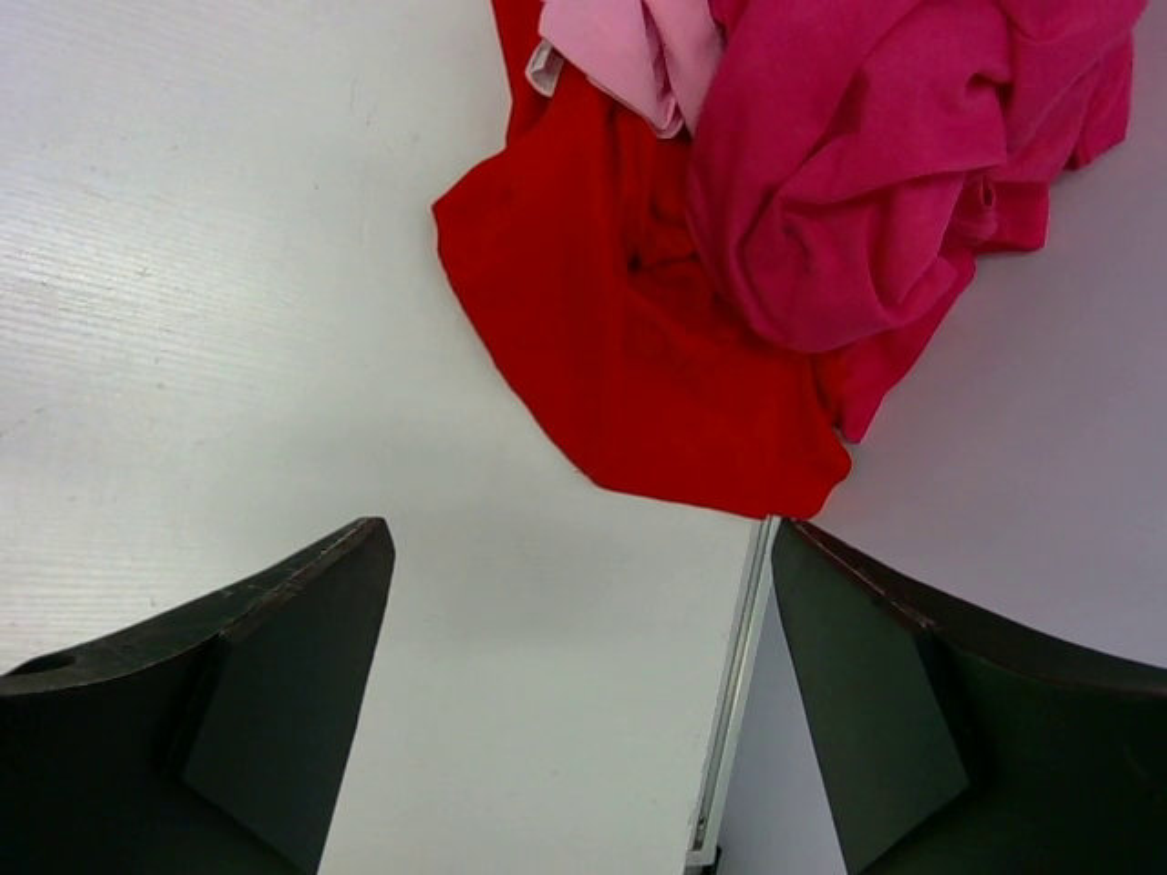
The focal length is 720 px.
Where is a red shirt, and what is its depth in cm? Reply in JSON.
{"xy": [639, 347], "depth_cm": 37.1}
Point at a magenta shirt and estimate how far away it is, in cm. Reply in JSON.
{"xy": [857, 163], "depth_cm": 28.8}
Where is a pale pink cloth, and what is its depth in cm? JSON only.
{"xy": [631, 55], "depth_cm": 31.1}
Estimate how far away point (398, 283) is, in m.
0.36
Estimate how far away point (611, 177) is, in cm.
33.6
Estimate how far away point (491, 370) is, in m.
0.38
